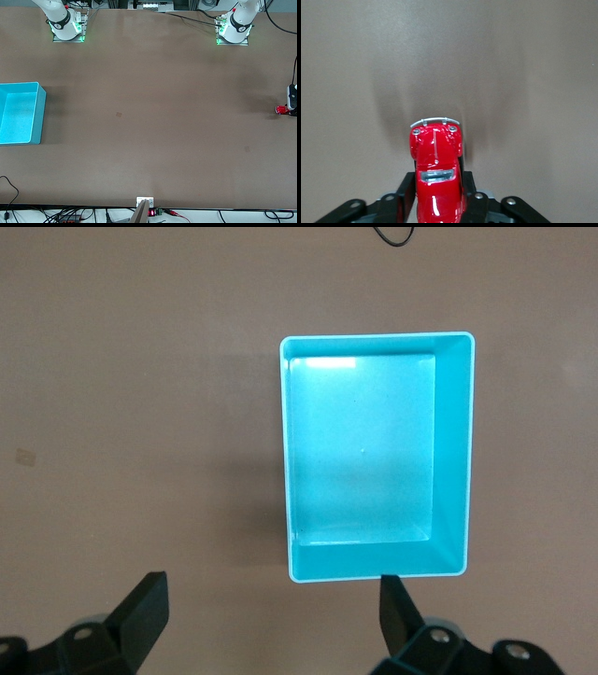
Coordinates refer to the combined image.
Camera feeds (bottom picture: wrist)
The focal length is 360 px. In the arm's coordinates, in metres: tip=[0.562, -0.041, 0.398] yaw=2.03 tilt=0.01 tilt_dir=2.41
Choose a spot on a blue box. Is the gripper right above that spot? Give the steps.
Blue box: at (455, 452)
Going straight down, the gripper lands at: (287, 471)
Gap right in the image: about 0.233 m
Gap up in the image: about 0.020 m
Image right, in the arm's axes = (cos(yaw), sin(yaw)) = (cos(2.03), sin(2.03)) = (-0.443, 0.896)
Image up, in the arm's axes = (-sin(yaw), cos(yaw)) = (-0.896, -0.443)
Move = gap right * image right + gap up * image up = 0.233 * (-0.443, 0.896) + 0.020 * (-0.896, -0.443) = (-0.121, 0.200) m
Target = tip + move = (0.562, -0.041) + (-0.121, 0.200) = (0.441, 0.159) m
Length of the move = sqrt((-0.121)^2 + 0.200^2) = 0.234 m
Lined up (within 0.02 m)? 0.234 >= 0.02, so no
